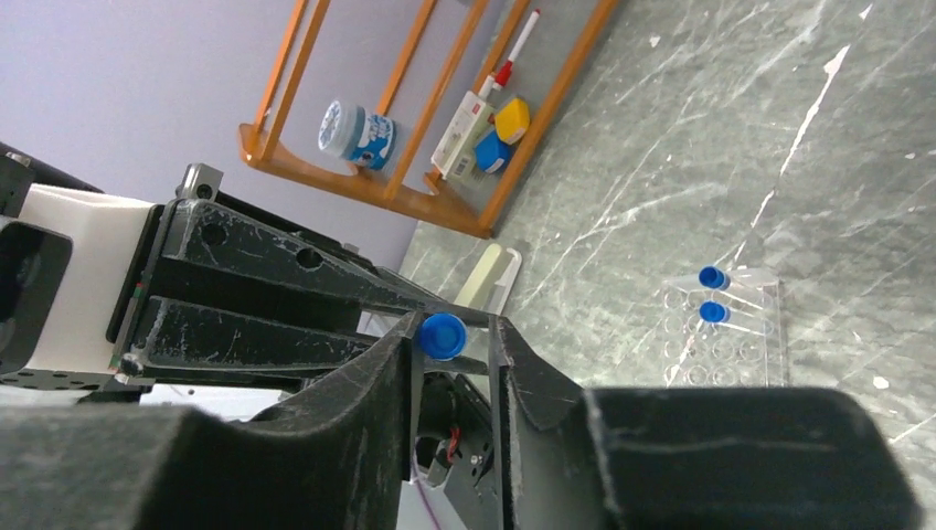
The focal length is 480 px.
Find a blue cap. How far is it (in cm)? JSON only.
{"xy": [443, 334], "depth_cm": 13.3}
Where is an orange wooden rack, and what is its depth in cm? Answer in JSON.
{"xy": [369, 187], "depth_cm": 53.7}
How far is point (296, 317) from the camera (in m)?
0.175
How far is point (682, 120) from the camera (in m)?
0.440
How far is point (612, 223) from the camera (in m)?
0.479
